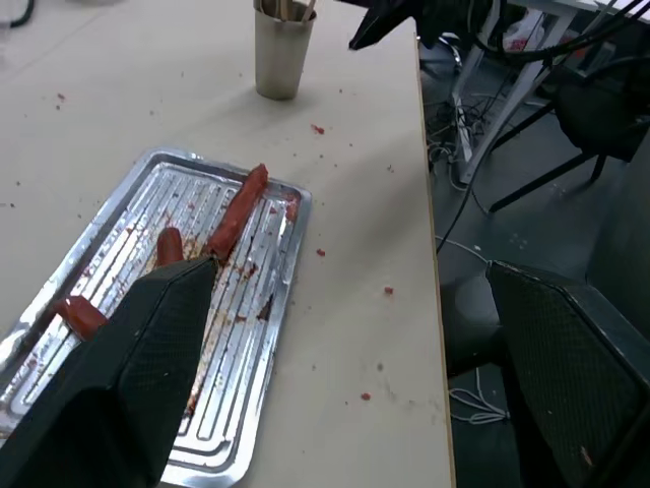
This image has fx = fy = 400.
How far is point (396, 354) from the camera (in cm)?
27.3
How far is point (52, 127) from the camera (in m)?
0.352
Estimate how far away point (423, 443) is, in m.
0.239
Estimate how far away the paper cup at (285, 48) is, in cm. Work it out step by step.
Real size ≈ 8.4 cm
Opposite edges: (285, 21), (285, 99)
Size in the image = 99 - 21 = 78 px
Distance = focal length × real size / size in the image = 400 × 8.4 / 78 = 43.1 cm
